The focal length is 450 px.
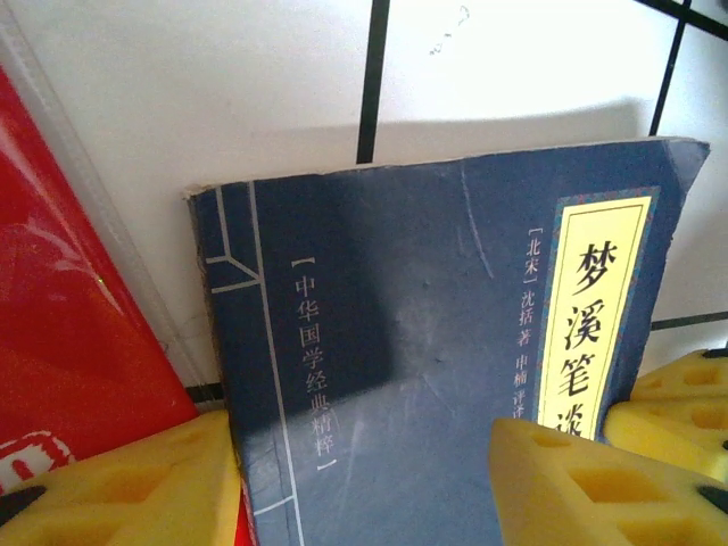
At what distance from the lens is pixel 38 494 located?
0.062 meters

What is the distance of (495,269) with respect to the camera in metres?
0.107

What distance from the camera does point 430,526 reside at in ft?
0.409

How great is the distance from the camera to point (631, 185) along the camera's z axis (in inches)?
4.74

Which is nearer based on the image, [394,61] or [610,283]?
[394,61]

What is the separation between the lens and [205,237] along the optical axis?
74 millimetres

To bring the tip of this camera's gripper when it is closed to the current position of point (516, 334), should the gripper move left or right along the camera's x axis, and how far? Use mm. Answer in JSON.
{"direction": "right", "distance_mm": 39}

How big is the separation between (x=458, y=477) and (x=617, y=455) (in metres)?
0.059

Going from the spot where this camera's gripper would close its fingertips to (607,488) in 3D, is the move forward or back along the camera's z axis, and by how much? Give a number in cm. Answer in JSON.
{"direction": "back", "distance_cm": 2.1}

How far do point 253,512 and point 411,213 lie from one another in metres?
0.070

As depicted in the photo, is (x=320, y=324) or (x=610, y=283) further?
(x=610, y=283)

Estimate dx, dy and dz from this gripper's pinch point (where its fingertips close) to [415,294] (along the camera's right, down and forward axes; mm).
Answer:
(10, -30, 4)

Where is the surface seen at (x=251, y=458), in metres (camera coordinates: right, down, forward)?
(-0.022, 0.036, 0.089)

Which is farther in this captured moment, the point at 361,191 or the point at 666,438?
the point at 666,438

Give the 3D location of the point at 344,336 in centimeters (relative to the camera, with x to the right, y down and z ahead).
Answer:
(-0.4, 1.2, 9.2)

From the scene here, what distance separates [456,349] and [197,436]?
61 mm

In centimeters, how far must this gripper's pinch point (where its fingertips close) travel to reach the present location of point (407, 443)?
2.1

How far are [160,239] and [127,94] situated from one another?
24 millimetres

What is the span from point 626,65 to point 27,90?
13.9cm

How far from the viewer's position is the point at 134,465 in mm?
71

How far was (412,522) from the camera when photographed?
120mm

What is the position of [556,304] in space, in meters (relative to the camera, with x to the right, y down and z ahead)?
(0.053, 0.008, 0.121)

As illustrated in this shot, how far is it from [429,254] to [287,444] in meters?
0.050

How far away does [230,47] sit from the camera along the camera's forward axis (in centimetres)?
7.6

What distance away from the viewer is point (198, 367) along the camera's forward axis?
0.294ft
